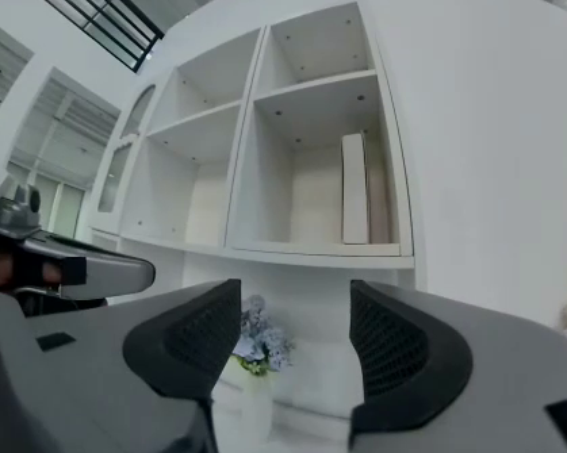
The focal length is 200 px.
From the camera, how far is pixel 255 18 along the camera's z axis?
2.810 ft

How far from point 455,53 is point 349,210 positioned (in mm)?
687

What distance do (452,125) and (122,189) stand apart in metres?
0.96

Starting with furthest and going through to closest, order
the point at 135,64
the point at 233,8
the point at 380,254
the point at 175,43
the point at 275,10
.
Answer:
the point at 135,64, the point at 175,43, the point at 233,8, the point at 275,10, the point at 380,254

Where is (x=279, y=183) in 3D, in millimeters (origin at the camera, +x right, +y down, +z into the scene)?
(-11, -105, 494)

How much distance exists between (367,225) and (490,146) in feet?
1.39

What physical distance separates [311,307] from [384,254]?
32.7cm

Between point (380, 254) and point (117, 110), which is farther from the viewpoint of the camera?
point (117, 110)

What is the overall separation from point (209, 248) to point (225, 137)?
34.4 cm

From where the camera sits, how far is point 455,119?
38.4 centimetres

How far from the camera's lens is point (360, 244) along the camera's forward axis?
33.1 cm

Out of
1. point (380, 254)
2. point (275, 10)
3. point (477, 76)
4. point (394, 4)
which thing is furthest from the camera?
point (275, 10)

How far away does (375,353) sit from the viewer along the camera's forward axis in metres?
0.08

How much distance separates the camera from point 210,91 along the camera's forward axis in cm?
71.0

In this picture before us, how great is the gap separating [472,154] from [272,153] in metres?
0.51

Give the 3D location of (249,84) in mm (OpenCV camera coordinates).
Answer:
(-85, -319, 393)

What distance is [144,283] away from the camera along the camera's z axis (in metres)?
0.16

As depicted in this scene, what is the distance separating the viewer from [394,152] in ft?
0.81

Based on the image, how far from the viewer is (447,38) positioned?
15.22 inches

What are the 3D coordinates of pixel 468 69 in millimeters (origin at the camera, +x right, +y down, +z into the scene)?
(580, -455, 361)

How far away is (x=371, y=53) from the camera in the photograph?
28.2 cm

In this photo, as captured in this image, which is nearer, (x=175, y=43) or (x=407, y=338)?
(x=407, y=338)

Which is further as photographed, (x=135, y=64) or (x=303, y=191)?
(x=135, y=64)
